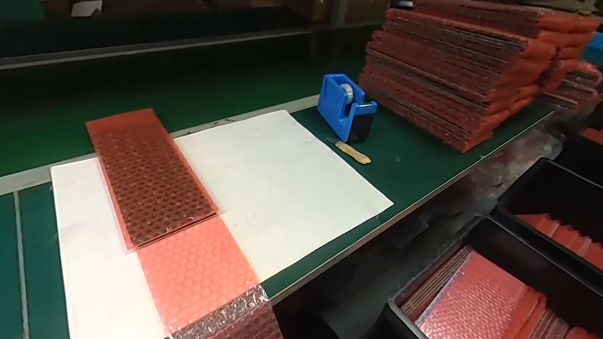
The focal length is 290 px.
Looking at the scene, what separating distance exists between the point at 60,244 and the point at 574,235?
1.385 metres

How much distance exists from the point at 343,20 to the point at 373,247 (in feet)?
2.944

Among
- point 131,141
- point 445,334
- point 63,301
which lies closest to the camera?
point 63,301

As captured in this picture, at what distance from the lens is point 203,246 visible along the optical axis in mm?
334

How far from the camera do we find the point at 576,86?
27.21 inches

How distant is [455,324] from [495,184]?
2.974ft

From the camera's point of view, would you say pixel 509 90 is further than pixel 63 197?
Yes

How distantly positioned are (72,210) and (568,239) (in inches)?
54.90

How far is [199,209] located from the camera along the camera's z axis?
1.182 feet

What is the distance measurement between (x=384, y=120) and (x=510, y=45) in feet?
0.788

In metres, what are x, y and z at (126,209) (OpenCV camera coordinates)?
(-0.213, 0.049, 0.352)

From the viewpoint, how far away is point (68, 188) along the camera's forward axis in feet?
1.244

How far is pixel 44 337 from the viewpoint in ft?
0.826

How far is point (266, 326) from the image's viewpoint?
29.4 cm

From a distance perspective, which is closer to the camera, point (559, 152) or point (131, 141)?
point (131, 141)

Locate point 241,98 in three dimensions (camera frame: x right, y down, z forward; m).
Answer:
(-0.247, -0.293, 1.190)

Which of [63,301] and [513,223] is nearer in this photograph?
[63,301]

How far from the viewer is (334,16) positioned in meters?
1.148

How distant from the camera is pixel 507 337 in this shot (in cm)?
61.3

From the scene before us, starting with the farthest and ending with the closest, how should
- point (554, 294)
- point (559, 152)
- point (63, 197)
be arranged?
1. point (559, 152)
2. point (554, 294)
3. point (63, 197)

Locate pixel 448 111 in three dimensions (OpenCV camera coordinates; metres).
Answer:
(0.281, -0.110, 0.549)

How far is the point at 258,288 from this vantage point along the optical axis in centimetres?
30.1

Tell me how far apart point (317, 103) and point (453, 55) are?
26.2 centimetres
